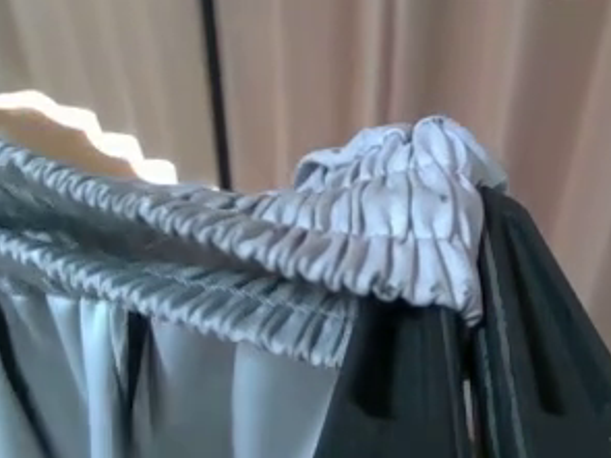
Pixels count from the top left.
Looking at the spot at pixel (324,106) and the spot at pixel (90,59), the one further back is the spot at pixel (90,59).
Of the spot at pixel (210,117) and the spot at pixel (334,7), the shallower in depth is the spot at pixel (334,7).
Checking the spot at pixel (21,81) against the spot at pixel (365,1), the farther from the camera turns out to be the spot at pixel (21,81).
